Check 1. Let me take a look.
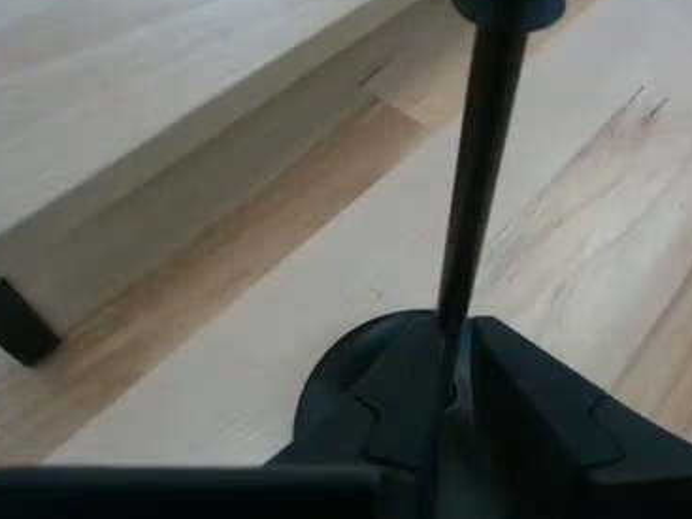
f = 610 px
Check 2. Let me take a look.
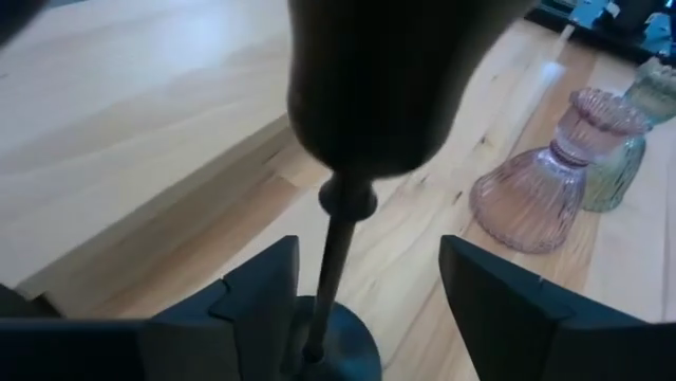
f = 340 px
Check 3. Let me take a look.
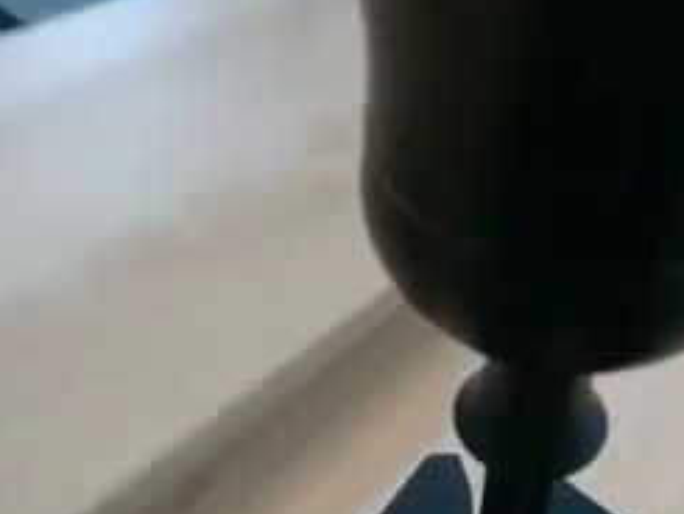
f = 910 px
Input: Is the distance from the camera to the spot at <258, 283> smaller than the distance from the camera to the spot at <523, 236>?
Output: No
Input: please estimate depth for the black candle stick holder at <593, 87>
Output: 6.0 cm
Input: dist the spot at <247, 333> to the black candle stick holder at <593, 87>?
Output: 19.6 cm
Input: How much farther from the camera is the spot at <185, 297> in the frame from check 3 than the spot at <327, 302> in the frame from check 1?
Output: 7.2 cm
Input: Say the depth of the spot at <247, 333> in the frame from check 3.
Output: 24.9 cm
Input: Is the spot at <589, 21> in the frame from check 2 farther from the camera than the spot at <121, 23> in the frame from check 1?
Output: Yes
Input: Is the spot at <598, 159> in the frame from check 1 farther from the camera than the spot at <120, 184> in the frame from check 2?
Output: Yes
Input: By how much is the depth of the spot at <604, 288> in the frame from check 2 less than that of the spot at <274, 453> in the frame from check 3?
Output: 6.0 cm
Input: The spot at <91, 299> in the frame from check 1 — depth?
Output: 18.7 cm
